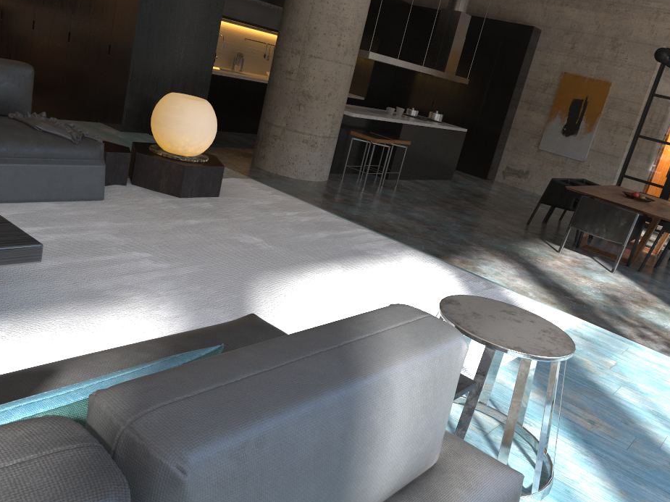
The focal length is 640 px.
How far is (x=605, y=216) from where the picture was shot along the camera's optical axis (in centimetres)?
765

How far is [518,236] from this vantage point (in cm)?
830

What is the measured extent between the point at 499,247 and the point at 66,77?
508 centimetres

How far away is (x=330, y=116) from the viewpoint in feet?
27.3

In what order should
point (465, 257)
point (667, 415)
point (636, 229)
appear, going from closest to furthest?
point (667, 415)
point (465, 257)
point (636, 229)

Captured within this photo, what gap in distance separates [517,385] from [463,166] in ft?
38.3

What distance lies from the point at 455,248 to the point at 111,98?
380 centimetres

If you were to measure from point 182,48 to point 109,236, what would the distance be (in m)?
3.62

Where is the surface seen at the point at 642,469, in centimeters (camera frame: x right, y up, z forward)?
(114, -81, 239)

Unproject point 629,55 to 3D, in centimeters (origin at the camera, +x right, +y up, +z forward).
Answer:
(528, 350, 1149)

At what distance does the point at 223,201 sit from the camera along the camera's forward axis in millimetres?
4582

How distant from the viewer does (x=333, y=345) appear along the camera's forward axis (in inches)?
44.6

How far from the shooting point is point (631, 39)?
11.5 meters

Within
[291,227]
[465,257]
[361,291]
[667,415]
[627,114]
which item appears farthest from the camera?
[627,114]

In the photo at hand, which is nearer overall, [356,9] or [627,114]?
[356,9]

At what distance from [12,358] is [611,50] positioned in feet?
39.5

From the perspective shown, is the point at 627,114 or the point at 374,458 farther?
the point at 627,114

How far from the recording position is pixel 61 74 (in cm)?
673

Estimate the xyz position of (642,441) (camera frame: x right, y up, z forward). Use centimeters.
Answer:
(124, -77, 261)

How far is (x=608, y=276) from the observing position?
290 inches

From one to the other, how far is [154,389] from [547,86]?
504 inches

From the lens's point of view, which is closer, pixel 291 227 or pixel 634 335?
pixel 291 227

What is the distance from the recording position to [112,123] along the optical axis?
6259mm
